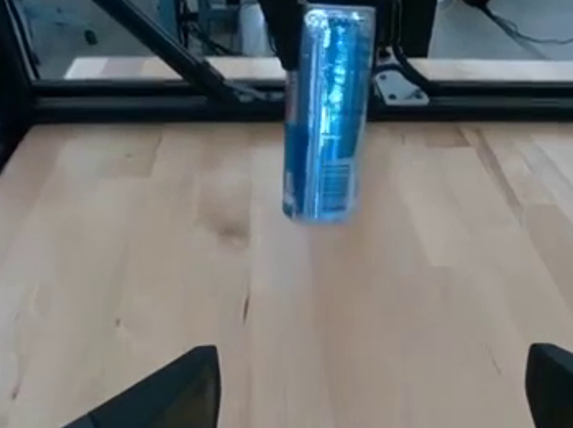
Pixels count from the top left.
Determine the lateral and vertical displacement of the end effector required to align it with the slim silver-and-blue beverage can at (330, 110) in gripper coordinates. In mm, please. You'd move 4 mm to the left and 38 mm up.
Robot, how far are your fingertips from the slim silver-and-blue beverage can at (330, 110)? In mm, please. That's about 260 mm.
